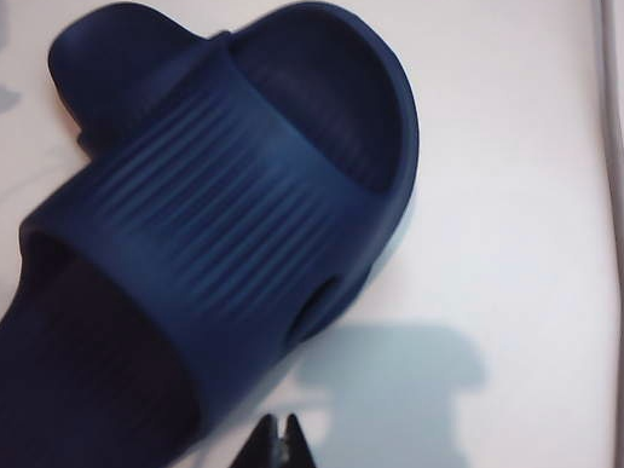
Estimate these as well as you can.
Query: Check if pixel <415, 65> is closer to camera than the tilted slipper at pixel <218, 227>.
Result: no
Query: Check if pixel <449, 82> is closer to camera than pixel <410, 307>.
Result: no
Query: Check if pixel <394, 351> is closer to camera than pixel <434, 165>.
Result: yes
Query: How far into the scene is pixel <623, 255>, counting from the camera, in metres? Roughly is fine.
Result: 0.27
